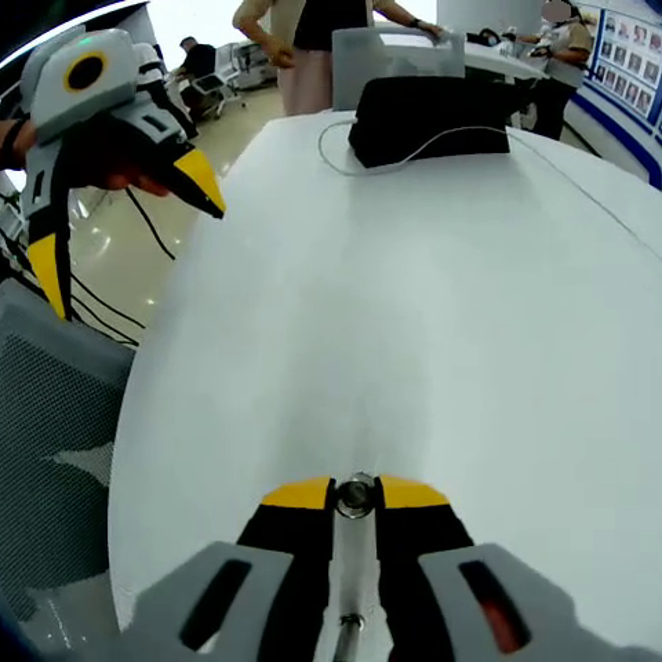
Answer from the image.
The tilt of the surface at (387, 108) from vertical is 27 deg.
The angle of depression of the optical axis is 62 deg.
